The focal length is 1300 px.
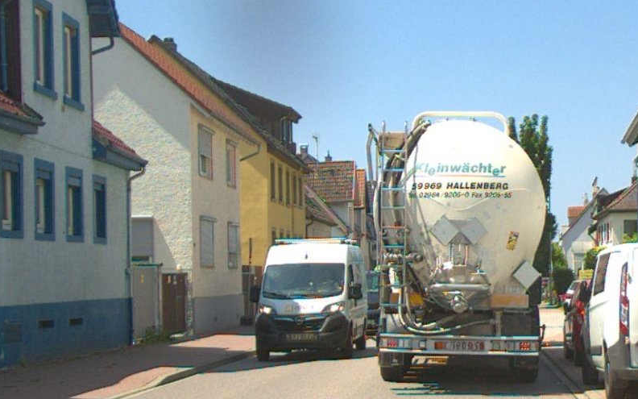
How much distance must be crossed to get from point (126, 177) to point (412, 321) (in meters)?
16.0

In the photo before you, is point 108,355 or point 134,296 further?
point 134,296

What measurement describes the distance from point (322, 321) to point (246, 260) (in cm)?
2658

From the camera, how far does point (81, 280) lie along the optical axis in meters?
28.8

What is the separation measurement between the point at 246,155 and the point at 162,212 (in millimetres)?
14380

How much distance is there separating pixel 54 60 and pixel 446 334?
12.8 m

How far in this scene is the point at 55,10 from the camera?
1092 inches

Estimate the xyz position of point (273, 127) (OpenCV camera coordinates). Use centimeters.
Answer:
(-207, -318, 6242)

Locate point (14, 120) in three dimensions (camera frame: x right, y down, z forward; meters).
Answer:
(-5.35, -1.31, 24.27)

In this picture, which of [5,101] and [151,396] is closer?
[151,396]

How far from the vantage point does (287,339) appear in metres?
27.9

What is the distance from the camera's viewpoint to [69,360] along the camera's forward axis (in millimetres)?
26696

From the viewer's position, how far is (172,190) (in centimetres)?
4065

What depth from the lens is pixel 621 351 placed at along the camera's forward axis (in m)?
16.0

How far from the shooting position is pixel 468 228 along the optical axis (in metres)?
17.9

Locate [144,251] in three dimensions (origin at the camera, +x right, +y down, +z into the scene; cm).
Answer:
(-523, 152, 4065)

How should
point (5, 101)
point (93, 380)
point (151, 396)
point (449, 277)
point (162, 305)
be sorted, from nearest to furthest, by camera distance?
point (449, 277), point (151, 396), point (93, 380), point (5, 101), point (162, 305)

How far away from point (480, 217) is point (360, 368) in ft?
21.7

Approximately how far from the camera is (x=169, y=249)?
133 feet

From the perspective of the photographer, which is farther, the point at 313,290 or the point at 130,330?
the point at 130,330

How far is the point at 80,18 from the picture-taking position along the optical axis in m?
29.6

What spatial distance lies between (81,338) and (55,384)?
7813mm

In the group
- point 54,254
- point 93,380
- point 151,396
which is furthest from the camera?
point 54,254
